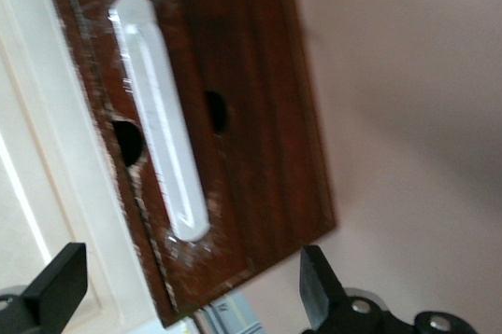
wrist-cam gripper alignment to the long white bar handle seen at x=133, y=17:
left 52 millimetres / up 107 millimetres
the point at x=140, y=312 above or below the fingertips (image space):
below
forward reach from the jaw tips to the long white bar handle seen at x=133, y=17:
134 millimetres
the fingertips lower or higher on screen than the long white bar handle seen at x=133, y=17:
lower
